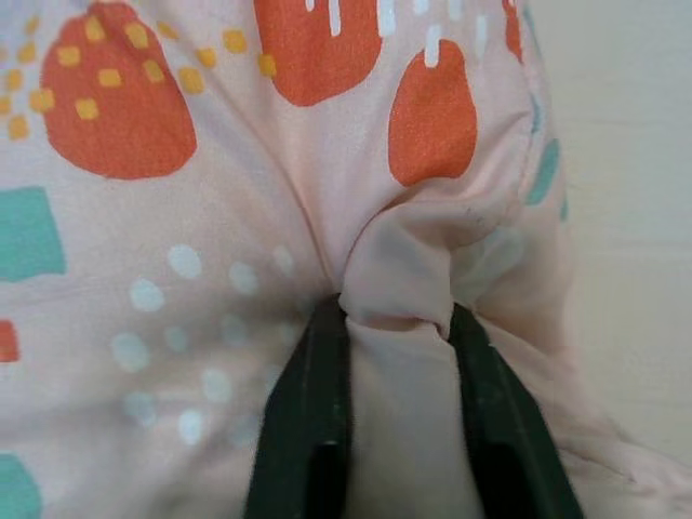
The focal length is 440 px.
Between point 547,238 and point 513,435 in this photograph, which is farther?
point 547,238

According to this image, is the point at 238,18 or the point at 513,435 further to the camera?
the point at 238,18

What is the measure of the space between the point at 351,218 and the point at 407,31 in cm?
4.2

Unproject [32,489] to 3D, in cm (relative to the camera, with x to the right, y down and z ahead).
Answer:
(-5.9, 4.4, 8.2)

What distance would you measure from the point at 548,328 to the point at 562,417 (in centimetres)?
2.2

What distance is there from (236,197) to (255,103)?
21 millimetres

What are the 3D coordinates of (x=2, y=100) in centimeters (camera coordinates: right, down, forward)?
(-7.0, -3.2, 8.9)

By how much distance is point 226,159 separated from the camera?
8.8 centimetres

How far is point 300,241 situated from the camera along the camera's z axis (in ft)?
0.306

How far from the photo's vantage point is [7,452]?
3.25 inches

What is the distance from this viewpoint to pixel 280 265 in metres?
0.091

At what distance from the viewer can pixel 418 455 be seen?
0.068 meters

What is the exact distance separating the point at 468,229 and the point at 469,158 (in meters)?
0.015

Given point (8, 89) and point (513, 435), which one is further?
point (8, 89)

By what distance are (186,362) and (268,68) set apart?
6.3 centimetres

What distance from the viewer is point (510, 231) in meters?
0.094

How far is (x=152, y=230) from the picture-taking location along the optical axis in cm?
8.2

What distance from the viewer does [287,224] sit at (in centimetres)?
9.2

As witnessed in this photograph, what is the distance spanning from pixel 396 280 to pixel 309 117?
0.041 m

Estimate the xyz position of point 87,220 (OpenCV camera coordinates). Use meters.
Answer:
(-0.049, -0.006, 0.081)

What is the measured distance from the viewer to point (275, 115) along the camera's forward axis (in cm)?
9.3
